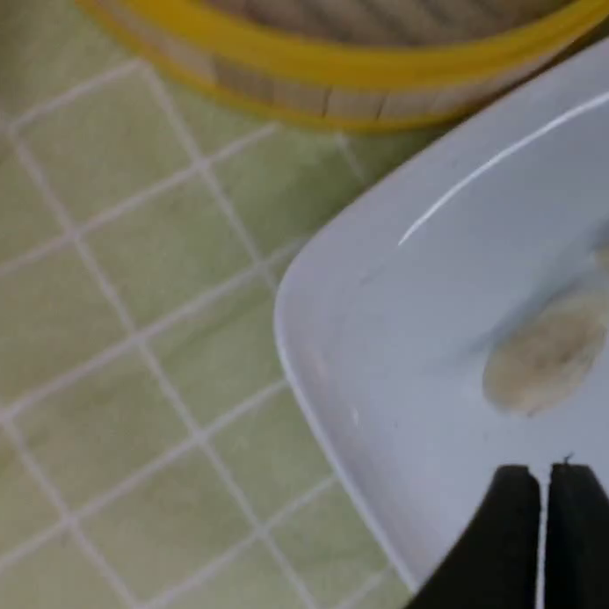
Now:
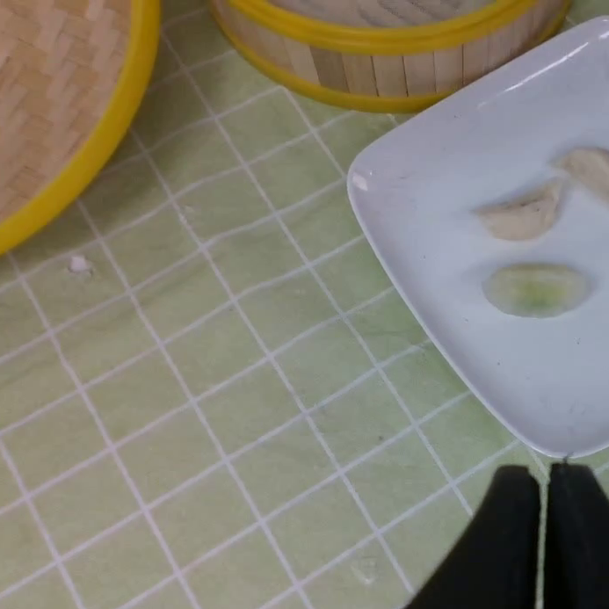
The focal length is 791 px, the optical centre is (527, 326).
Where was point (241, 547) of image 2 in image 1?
out of view
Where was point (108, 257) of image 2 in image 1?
out of view
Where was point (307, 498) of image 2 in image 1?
out of view
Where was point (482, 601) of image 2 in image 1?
on the gripper
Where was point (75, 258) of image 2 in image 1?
out of view
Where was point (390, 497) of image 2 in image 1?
out of view
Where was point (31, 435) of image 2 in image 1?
out of view
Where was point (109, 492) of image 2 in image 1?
out of view
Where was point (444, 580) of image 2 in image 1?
on the gripper
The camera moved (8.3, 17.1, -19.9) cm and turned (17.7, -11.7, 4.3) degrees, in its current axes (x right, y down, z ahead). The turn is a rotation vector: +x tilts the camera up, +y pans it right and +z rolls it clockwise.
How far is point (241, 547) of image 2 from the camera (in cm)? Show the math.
In image 1: out of view, so can't triangulate
Depth by eye ~ 42.5 cm
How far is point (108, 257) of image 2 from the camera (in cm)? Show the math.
In image 1: out of view, so can't triangulate
Depth by eye ~ 47.1 cm
